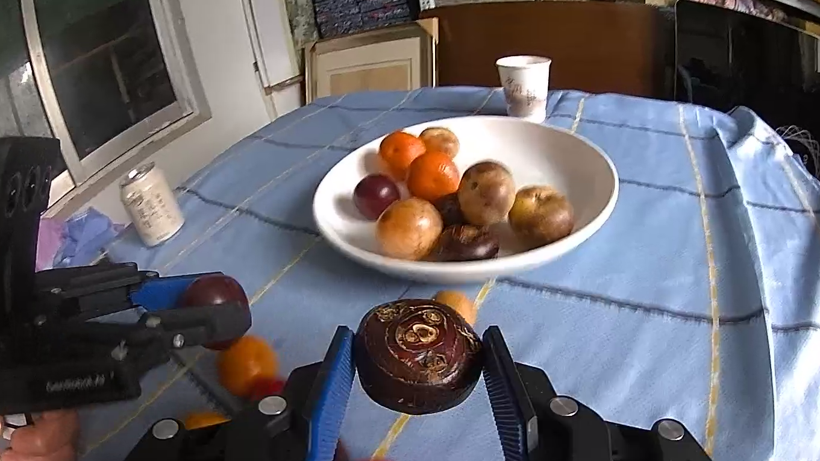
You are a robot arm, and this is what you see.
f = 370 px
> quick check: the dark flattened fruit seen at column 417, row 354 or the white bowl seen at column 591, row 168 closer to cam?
The dark flattened fruit
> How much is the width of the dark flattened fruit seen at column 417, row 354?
Around 4 cm
